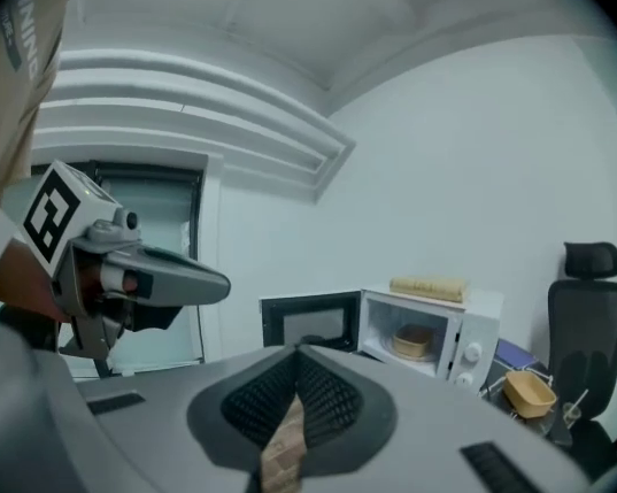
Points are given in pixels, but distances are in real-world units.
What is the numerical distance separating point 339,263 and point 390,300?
96.4cm

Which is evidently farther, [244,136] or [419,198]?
[244,136]

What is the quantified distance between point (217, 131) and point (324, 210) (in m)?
1.122

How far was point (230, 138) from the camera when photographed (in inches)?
47.18

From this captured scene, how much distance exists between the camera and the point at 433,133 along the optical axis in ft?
2.912

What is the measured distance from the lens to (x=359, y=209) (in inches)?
52.51

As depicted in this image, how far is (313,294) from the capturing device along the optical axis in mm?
526

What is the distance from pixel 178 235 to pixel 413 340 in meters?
1.621

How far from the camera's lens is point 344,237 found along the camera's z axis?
1.437 metres

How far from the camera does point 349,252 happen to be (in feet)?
4.544

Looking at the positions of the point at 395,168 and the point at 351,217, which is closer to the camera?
the point at 395,168

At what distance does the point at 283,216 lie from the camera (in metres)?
1.496

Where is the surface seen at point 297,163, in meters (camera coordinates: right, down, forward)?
(-0.106, -0.808, 1.612)

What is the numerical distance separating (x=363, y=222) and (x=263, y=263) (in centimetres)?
85.1

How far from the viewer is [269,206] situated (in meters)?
1.423

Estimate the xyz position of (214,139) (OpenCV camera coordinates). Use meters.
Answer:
(-0.733, -0.863, 1.161)

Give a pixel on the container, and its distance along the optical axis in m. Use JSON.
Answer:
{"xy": [410, 341], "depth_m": 0.504}

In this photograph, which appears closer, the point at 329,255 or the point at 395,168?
the point at 395,168
